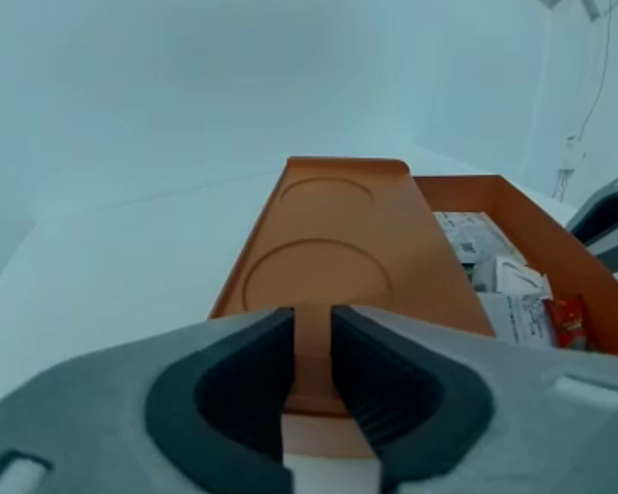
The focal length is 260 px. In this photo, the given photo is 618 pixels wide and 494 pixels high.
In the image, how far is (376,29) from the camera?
0.362 meters

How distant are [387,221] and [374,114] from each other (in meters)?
0.405

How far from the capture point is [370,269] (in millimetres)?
144

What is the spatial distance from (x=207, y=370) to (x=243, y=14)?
42.5 cm

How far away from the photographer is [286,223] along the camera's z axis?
16.5 centimetres

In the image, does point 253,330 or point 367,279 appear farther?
point 367,279

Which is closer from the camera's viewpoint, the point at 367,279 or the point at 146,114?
the point at 367,279

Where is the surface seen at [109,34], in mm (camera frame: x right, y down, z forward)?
(-270, -262, 212)

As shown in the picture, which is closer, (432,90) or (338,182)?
(338,182)

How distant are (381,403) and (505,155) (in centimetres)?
117.2

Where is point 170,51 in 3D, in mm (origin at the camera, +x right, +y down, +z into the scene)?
(-197, -260, 263)

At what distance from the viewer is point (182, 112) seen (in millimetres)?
322

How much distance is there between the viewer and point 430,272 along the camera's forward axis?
0.466 feet

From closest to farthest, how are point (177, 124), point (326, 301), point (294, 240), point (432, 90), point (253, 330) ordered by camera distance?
point (253, 330) < point (326, 301) < point (294, 240) < point (177, 124) < point (432, 90)

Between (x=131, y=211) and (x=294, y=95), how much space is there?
1.057ft

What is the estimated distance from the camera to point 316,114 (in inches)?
16.57

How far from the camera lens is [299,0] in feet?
0.933

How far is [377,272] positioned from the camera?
143 millimetres

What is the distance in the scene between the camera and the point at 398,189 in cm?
21.0

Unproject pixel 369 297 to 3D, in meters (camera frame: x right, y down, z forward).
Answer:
(0.031, 0.027, 0.134)

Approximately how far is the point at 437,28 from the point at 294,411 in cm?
70.2

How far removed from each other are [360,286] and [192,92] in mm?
359

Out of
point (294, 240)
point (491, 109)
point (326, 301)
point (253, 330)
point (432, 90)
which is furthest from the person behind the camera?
point (491, 109)
